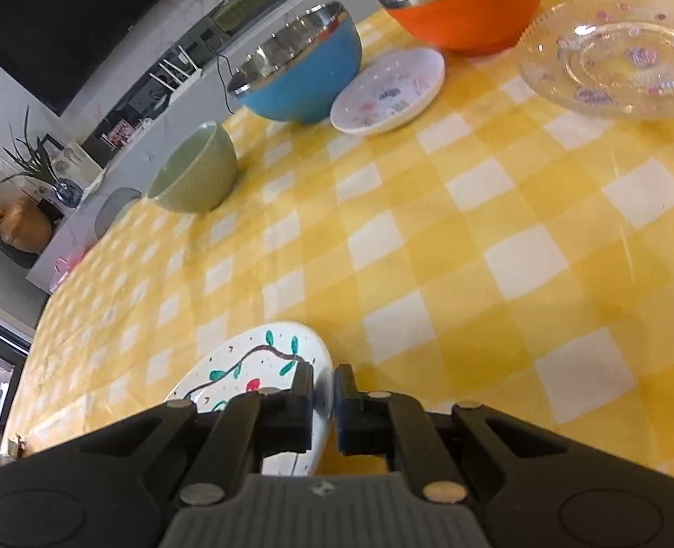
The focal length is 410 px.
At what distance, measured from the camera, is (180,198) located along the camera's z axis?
32.1cm

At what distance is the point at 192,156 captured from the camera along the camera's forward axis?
1.224 feet

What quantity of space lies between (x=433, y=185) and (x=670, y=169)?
0.397 feet

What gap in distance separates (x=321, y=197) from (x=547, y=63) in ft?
0.55

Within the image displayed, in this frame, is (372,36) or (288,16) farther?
(288,16)

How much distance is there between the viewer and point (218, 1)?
1398mm

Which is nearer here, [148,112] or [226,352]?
[226,352]

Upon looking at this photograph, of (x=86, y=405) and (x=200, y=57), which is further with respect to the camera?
(x=200, y=57)

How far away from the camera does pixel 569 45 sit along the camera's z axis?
0.652ft

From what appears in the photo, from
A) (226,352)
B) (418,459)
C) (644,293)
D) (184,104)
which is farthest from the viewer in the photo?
(184,104)

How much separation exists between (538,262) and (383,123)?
0.14m

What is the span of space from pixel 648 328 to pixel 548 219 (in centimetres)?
6.5

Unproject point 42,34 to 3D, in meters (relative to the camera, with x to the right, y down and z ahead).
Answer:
(-1.251, -1.033, 1.208)

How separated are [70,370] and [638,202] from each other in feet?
1.68

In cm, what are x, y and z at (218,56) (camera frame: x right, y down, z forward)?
(-46.6, -86.5, 143.4)

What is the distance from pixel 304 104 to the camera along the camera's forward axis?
30.0 cm

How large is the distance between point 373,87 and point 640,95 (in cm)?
19.7

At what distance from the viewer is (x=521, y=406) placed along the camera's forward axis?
0.12 metres

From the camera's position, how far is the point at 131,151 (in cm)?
157.3

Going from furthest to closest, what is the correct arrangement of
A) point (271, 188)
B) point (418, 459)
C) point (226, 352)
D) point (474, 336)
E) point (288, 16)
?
point (288, 16) → point (271, 188) → point (226, 352) → point (474, 336) → point (418, 459)

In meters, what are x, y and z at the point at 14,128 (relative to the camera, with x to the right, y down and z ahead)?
(-1.619, -0.741, 1.517)

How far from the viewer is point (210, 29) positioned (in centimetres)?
146.9

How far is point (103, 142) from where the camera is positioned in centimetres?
176.6
